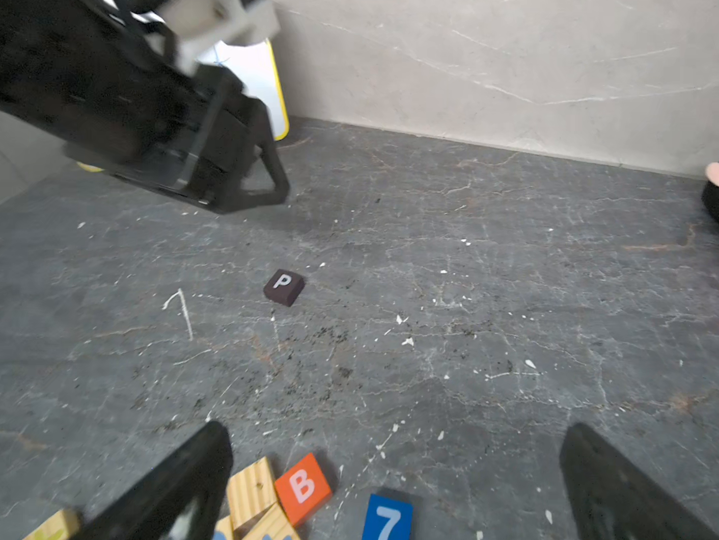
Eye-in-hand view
Prompt: Should the gripper move to the right or to the left in order to pull away from the black block near <284, 284>?
a: left
b: right
Response: b

Prompt: Is the gripper to the right of the plain wooden block near <60, 526>?
a: Yes
b: No
Response: a

Prompt: When the plain wooden block near <60, 526> is moved over to the black block near <284, 284>, does it end up farther from the camera or closer to it?
a: closer
b: farther
Response: b

Prompt: Down or up in the picture: which way must the plain wooden block near <60, 526> go to end up at the black block near <284, 284>?
a: up
b: down
Response: a

